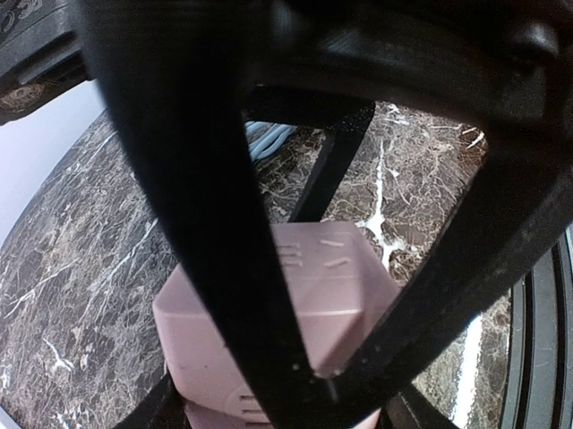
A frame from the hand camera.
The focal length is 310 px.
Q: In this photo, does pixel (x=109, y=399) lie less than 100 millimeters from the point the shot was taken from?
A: No.
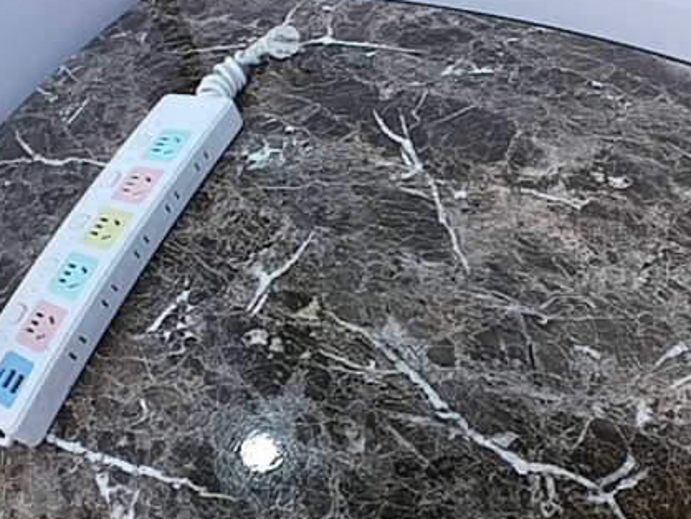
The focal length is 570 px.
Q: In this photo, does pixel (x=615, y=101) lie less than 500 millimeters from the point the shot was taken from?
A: Yes.
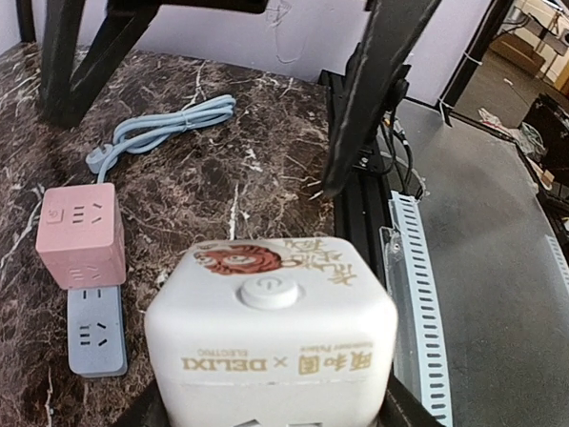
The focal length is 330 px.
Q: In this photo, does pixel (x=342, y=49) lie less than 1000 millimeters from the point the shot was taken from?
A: Yes.
